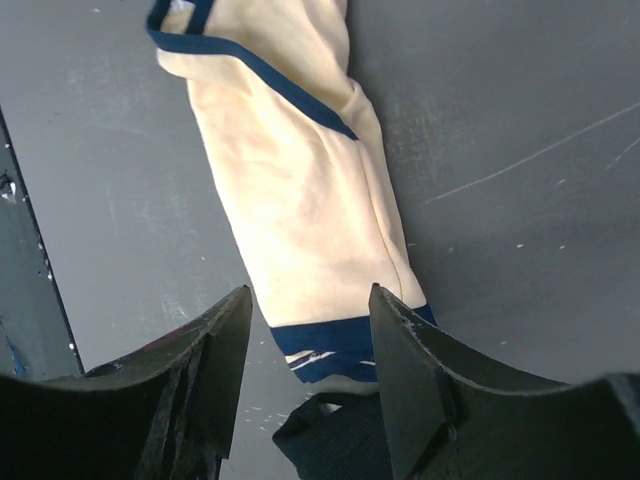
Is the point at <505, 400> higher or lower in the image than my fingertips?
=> lower
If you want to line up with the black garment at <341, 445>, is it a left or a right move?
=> right
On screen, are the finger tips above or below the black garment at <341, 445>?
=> above
